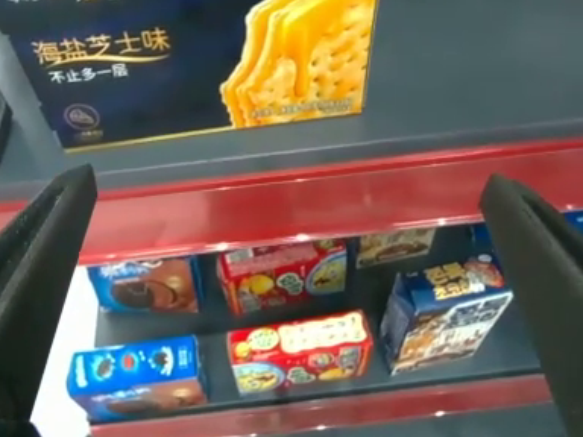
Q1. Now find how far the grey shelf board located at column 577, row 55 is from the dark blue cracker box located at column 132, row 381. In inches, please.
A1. 17.5 inches

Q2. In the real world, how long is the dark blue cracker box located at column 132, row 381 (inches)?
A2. Roughly 5.2 inches at its longest.

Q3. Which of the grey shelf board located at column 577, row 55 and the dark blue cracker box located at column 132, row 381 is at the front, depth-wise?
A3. The grey shelf board is in front.

